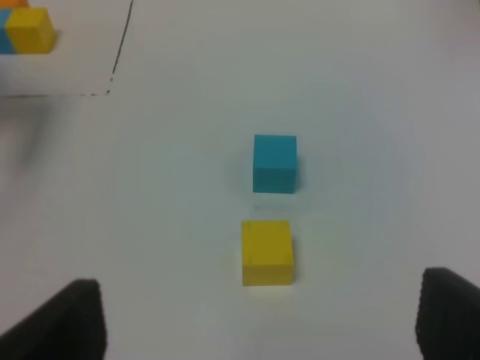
What's the minimum gripper opening that fits around the yellow cube at (268, 252)? 40 millimetres
How far back from the lens is the yellow cube at (268, 252)? 358 millimetres
If you measured straight from the blue cube at (274, 163) to the yellow cube at (268, 252) with a ruler, what would you get? 89 millimetres
